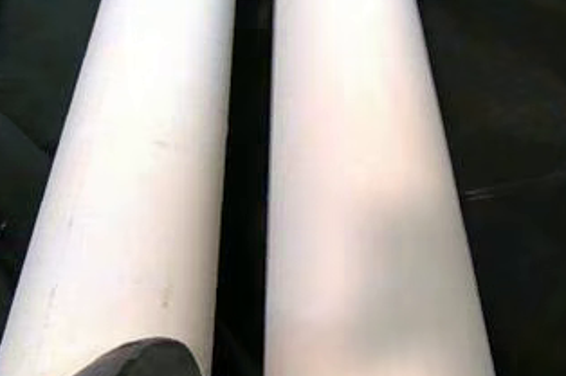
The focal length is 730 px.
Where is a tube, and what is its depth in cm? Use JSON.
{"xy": [121, 254], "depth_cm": 15.2}
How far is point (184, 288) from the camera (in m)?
0.156
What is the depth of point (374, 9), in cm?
18.4
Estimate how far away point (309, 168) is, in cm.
16.5
